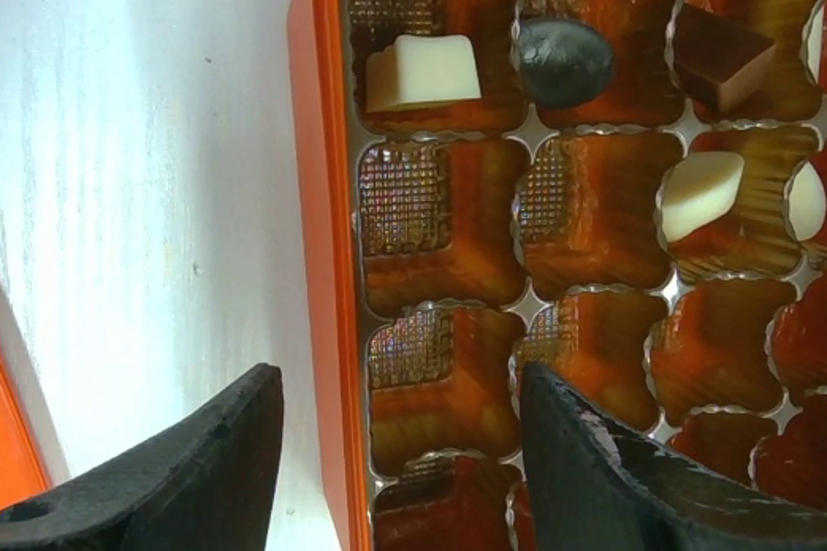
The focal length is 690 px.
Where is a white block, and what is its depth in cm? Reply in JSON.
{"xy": [423, 70], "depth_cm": 16.1}
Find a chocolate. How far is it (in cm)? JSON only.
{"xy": [721, 49], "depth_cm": 18.4}
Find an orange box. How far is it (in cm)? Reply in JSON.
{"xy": [777, 328], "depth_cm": 21.7}
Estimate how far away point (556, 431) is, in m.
0.110
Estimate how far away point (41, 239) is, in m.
0.184
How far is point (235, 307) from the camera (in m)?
0.203
